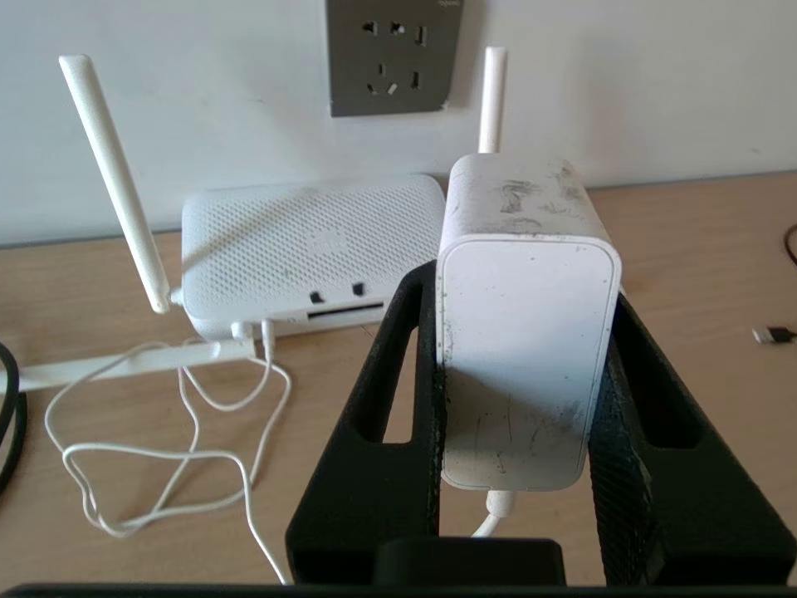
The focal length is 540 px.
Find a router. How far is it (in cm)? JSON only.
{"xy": [310, 242], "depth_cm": 41.5}
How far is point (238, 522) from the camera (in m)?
0.326
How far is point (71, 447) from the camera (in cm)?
33.8
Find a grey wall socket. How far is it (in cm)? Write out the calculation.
Position in the image: (394, 55)
Edges: (327, 58), (455, 58)
Size in the image = 455 - 327 = 128 px
Actual size: about 8.8 cm
Distance from the camera = focal length * actual size / size in the image = 540 * 8.8 / 128 = 37.1 cm
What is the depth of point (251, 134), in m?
0.395
